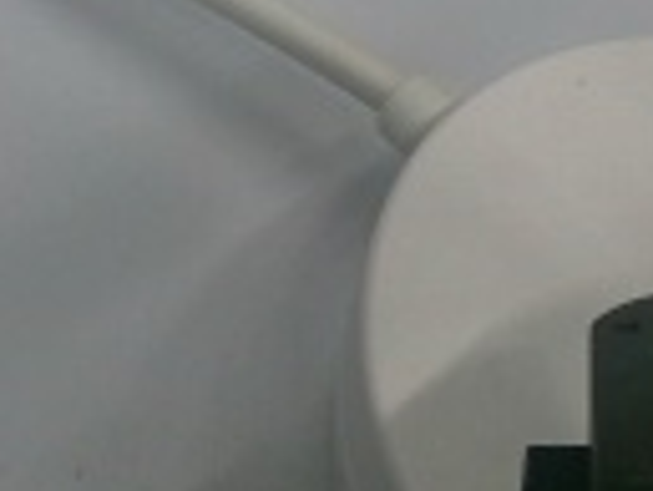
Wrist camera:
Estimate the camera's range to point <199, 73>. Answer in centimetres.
Roughly 17.4cm.
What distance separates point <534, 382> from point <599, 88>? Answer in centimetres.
About 4.5cm.
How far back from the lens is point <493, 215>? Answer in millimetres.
It's about 127mm away.
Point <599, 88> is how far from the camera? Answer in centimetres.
It's 14.0cm away.
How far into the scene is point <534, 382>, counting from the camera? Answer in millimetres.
Its depth is about 116mm.
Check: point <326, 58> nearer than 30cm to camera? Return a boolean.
True
